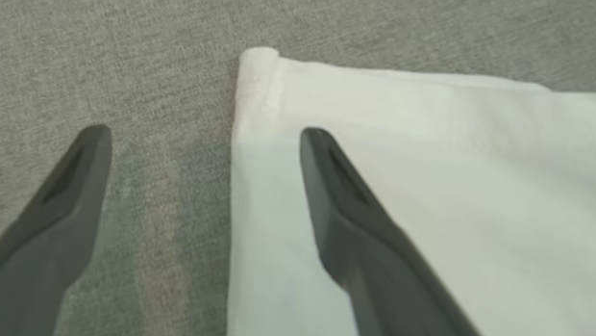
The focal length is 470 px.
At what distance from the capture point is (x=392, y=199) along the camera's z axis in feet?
0.47

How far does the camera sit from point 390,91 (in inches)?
5.96

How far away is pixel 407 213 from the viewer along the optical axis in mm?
143

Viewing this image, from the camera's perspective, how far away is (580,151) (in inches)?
6.06

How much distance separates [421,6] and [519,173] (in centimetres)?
6.0

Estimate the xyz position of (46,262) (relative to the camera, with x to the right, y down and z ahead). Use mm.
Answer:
(-40, 16, 70)

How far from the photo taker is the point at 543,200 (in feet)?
0.49

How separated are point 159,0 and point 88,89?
38 mm

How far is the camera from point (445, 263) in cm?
14.2

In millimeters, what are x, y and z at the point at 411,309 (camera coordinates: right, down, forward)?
(15, 20, 73)

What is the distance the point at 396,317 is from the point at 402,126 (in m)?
0.09

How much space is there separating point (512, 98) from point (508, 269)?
5.0 cm

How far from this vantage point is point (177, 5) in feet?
0.48

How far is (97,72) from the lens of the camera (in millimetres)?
135

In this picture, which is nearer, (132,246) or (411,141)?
(132,246)

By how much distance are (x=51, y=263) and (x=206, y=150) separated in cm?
7.1

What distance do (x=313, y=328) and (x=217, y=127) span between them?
6.1cm

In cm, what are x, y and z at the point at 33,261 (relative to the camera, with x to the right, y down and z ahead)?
(-4.1, 1.5, 6.8)

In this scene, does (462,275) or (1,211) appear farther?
(462,275)

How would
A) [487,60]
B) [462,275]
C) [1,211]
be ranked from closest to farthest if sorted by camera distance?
[1,211]
[462,275]
[487,60]

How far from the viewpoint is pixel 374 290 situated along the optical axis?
7.7 cm

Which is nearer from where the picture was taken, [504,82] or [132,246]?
[132,246]

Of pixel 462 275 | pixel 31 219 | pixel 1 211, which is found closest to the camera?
pixel 31 219
